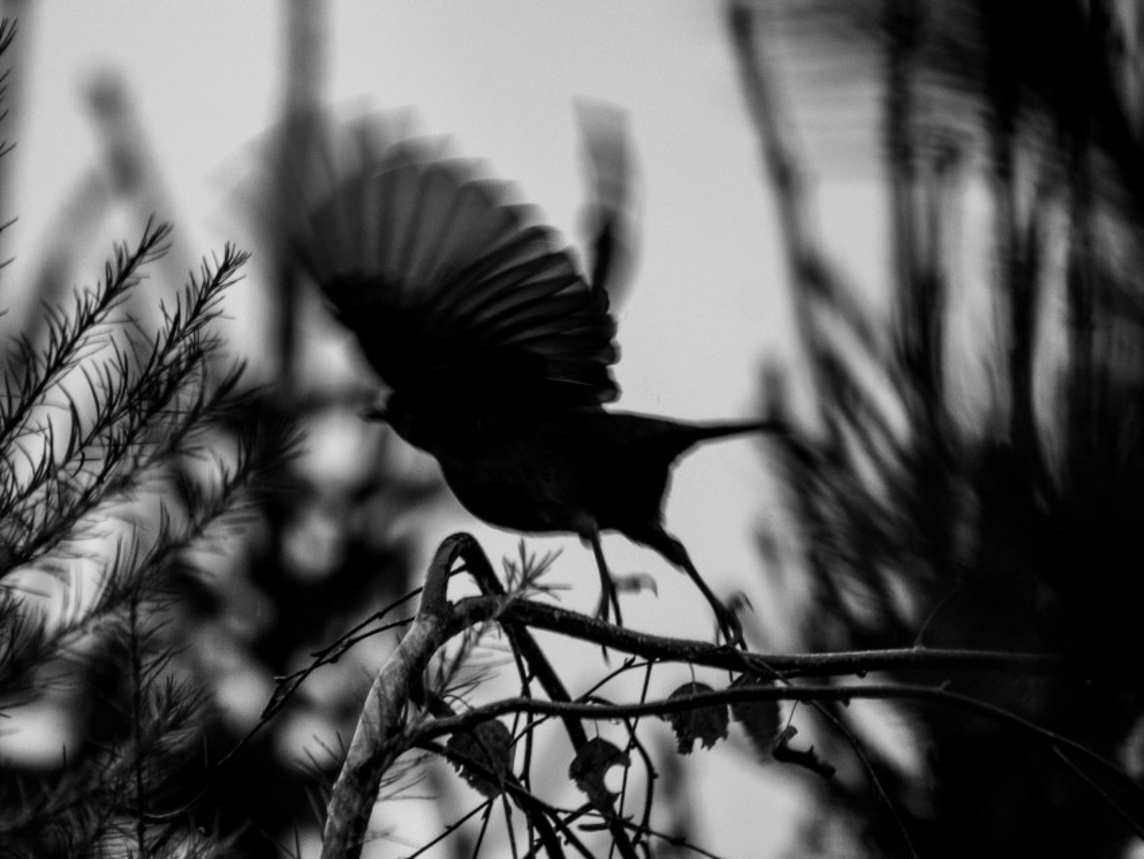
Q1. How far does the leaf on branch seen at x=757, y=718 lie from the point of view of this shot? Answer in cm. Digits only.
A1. 48.6

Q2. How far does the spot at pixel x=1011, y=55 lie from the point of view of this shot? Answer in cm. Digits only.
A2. 43.7

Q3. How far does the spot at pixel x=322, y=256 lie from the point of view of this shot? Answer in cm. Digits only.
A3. 61.9

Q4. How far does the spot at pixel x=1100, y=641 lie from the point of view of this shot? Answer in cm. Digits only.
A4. 42.7

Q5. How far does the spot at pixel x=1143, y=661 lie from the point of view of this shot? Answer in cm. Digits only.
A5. 42.9

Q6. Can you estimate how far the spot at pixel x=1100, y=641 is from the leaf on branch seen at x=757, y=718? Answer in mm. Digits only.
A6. 94

